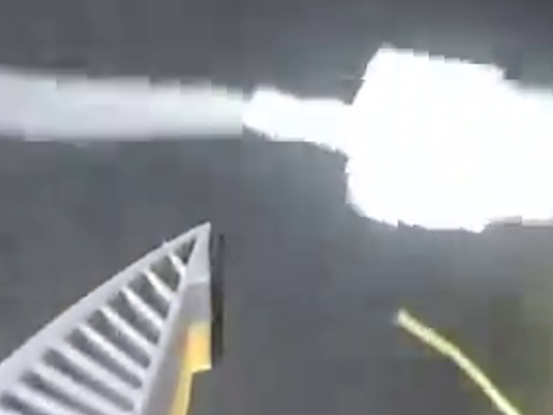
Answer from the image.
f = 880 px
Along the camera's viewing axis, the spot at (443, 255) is 0.143 meters out.
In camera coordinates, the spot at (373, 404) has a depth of 0.157 meters.
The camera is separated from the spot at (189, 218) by 0.162 meters.
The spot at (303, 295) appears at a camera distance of 0.156 meters.
